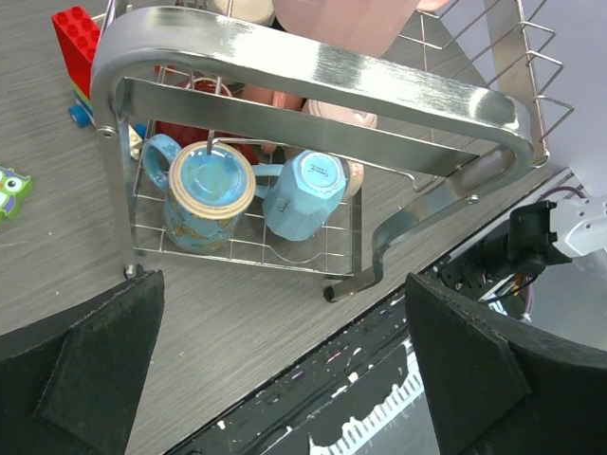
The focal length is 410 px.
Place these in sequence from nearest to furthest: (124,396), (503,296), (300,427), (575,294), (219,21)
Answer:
1. (124,396)
2. (219,21)
3. (300,427)
4. (503,296)
5. (575,294)

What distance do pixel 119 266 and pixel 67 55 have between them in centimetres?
24.3

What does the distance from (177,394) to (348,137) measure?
39.2cm

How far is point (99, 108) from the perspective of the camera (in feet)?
0.528

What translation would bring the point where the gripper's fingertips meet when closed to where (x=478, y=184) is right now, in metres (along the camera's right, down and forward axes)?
(0.102, -0.042, 0.074)

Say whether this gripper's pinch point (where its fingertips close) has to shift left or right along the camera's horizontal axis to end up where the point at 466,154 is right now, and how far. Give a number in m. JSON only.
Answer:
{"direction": "right", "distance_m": 0.094}

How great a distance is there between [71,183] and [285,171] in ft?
0.912

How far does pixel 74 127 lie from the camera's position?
528 millimetres

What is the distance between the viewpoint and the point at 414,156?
0.226 meters

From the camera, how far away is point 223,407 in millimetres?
479

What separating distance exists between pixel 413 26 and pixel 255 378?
714 millimetres

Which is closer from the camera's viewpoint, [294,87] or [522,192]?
[294,87]

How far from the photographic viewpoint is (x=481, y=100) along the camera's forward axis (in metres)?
0.168

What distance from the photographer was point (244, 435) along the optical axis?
47.5 cm

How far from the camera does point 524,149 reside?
0.179 m

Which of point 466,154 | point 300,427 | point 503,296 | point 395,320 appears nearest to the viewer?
point 466,154

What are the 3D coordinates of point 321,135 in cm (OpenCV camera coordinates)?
(0.9, -4.6, 20.7)

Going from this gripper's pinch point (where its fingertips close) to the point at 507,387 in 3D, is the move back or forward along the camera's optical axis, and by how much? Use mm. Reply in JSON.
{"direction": "back", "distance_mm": 68}

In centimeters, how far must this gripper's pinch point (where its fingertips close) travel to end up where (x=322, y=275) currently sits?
42.6

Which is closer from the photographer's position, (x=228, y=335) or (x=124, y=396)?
(x=124, y=396)

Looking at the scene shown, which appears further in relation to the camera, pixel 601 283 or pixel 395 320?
pixel 601 283

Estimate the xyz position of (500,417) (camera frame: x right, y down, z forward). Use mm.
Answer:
(40, 39, 84)

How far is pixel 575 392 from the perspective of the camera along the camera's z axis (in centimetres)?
6.2

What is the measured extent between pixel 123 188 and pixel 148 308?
12.7 cm

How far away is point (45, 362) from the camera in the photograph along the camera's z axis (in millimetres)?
76

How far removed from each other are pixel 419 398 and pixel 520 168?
45.5 centimetres

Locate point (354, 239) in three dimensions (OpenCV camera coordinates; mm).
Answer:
(73, 17, 602)
